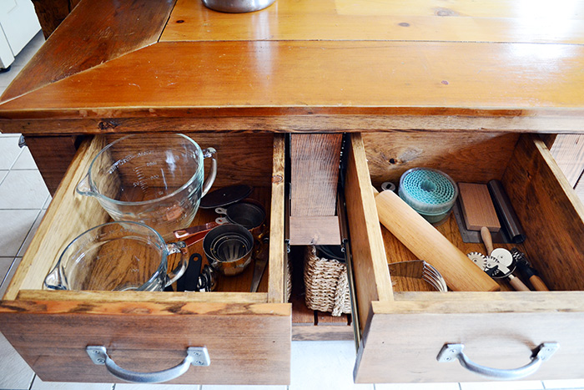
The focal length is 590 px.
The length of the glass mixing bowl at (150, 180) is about 0.28 m.
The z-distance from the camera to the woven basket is 1.38 m.
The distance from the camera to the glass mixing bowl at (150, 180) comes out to 1.26 m.
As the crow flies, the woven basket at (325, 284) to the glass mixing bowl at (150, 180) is 0.47 m.
